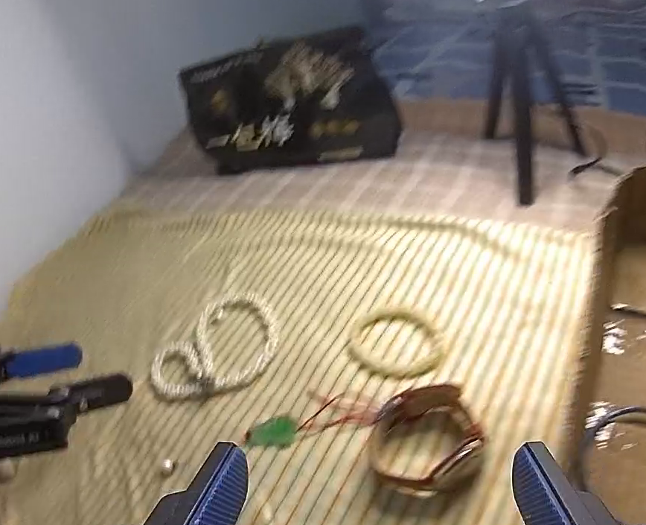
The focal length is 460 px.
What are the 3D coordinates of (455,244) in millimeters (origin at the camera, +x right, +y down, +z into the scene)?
(100, -15, 339)

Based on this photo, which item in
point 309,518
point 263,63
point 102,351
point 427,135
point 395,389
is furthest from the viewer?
point 427,135

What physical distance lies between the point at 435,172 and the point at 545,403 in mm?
272

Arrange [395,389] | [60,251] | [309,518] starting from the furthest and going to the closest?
[60,251]
[395,389]
[309,518]

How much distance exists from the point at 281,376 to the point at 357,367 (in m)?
0.05

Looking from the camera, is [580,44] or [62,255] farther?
[580,44]

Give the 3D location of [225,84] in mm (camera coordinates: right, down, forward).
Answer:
(-116, -206, 495)

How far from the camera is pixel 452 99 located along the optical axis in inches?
22.28

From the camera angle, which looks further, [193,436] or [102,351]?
[102,351]

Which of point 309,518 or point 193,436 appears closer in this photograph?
point 309,518

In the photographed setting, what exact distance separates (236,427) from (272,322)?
87 millimetres

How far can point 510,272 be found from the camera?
0.998 feet

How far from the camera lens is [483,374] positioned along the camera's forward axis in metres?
0.25

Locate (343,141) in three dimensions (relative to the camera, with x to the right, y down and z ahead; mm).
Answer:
(20, -132, 486)

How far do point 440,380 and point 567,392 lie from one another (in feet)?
0.25

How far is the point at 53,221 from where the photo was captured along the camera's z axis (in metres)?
0.56

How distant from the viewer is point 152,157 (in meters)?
0.69

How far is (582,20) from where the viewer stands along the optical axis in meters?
0.85

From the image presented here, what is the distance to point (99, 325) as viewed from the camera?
407mm

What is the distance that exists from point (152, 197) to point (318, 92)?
268mm

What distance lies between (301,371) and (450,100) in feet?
1.41

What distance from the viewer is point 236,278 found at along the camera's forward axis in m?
0.39

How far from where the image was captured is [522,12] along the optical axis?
32.1 cm
